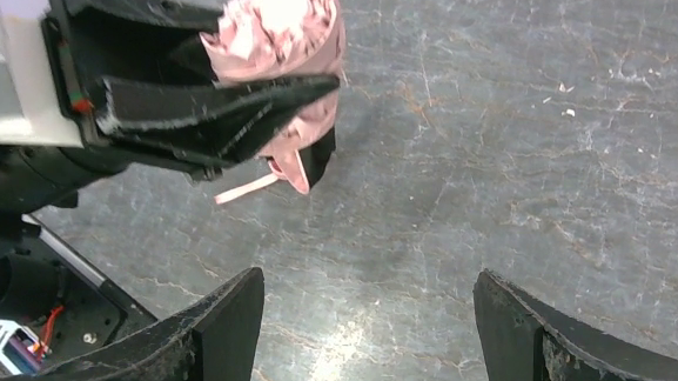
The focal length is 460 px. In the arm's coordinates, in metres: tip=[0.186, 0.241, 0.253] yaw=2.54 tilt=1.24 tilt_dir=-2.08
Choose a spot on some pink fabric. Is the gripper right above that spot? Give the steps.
Pink fabric: at (283, 29)
Where the gripper would land: (447, 344)
Gap right in the picture ≈ -0.044 m
Gap up in the picture ≈ 0.128 m
Picture right, in the arm's axes = (cos(yaw), sin(yaw)) = (cos(2.54), sin(2.54)) = (-0.824, 0.566)
Picture up, in the arm's axes = (-sin(yaw), cos(yaw)) = (-0.566, -0.824)
Move = gap right × picture right + gap up × picture up = -0.044 × (-0.824, 0.566) + 0.128 × (-0.566, -0.824) = (-0.036, -0.130) m
Target = tip + move = (0.186, 0.241) + (-0.036, -0.130) = (0.150, 0.111) m
Length of the move = √((-0.036)² + (-0.130)²) = 0.135 m
Lined up (within 0.02 m)? 0.135 ≥ 0.02, so no
